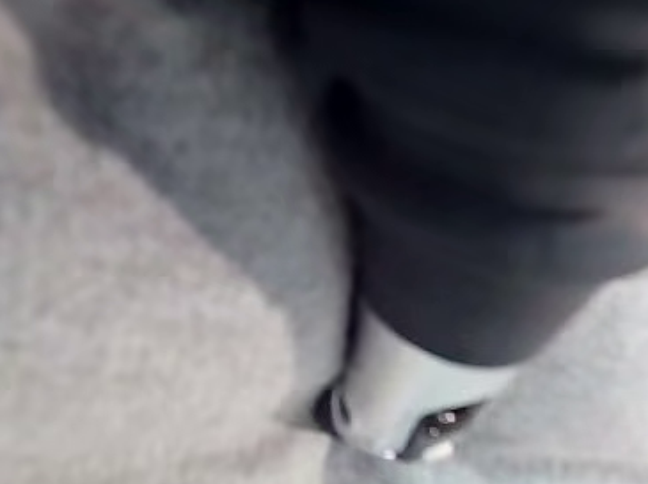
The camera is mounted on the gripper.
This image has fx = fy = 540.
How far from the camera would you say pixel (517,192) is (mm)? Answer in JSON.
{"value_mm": 62}

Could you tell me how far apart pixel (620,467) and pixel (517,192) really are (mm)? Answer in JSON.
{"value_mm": 77}

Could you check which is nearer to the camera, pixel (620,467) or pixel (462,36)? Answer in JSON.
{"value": "pixel (462,36)"}

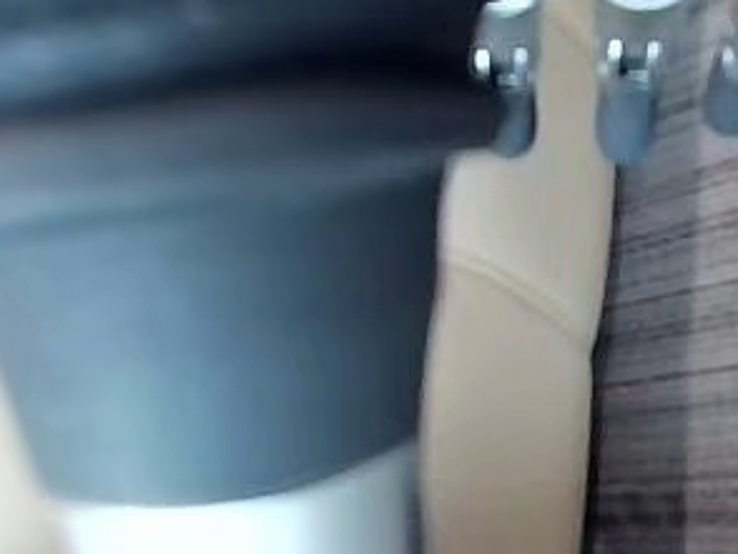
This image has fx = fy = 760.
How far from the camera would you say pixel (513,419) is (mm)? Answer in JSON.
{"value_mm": 402}

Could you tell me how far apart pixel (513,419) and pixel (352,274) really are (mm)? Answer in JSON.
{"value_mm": 350}

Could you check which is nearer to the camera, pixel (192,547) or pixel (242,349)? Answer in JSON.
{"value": "pixel (242,349)"}

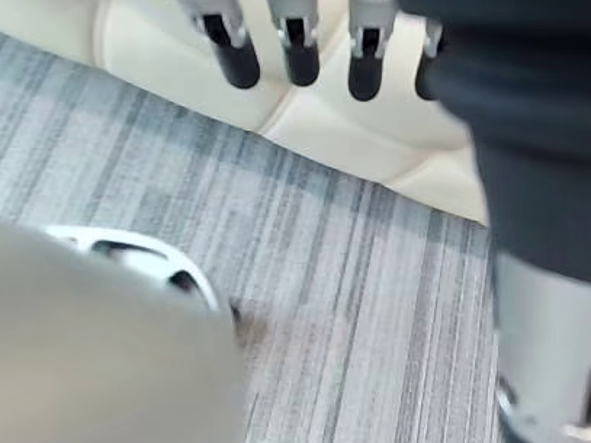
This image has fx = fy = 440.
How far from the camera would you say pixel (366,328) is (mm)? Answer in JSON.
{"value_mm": 680}

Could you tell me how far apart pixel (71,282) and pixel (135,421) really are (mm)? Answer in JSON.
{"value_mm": 50}

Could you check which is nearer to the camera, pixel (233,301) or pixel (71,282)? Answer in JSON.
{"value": "pixel (71,282)"}

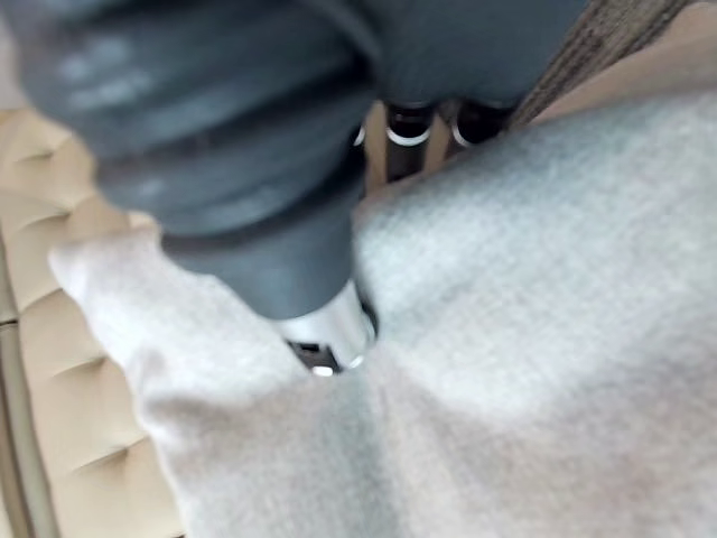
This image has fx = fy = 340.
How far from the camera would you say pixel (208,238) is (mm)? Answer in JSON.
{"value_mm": 66}

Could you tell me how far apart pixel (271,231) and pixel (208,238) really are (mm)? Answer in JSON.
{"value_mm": 13}

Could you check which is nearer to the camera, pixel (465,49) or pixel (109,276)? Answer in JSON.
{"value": "pixel (465,49)"}

